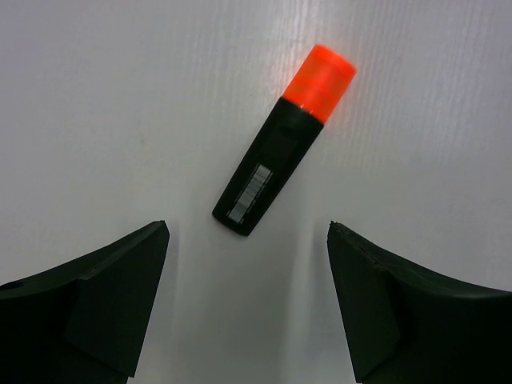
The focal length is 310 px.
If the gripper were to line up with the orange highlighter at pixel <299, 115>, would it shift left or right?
Right
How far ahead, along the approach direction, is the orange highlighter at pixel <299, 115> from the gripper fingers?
4.8 centimetres
